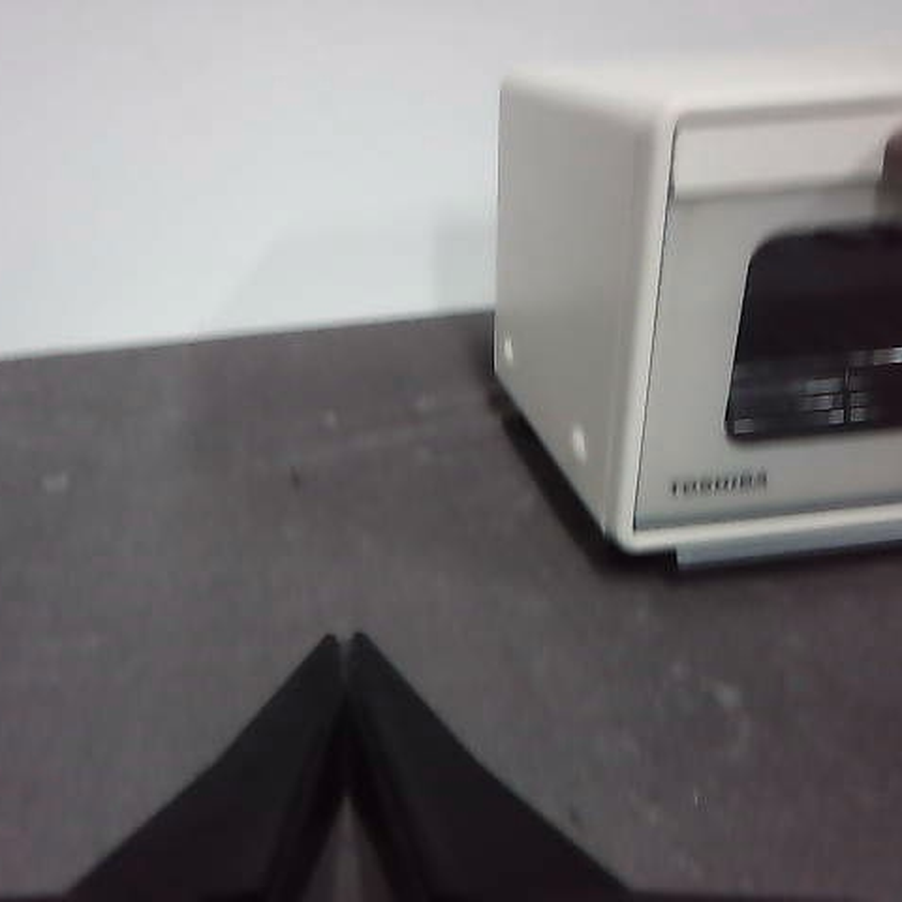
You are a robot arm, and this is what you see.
side-to-side offset of the oven at (709, 299) from fingertips
Report lengths in m.
The lateral move that lines the hand up with the oven at (709, 299) is 0.131 m right.

Camera-to-oven at (709, 299) range, in m?
Relative to the camera, the oven at (709, 299) sits at a depth of 0.313 m.

I want to point straight at the oven at (709, 299). In my camera view, up or down?
To face the oven at (709, 299) head-on, the arm should shift in its camera frame up.

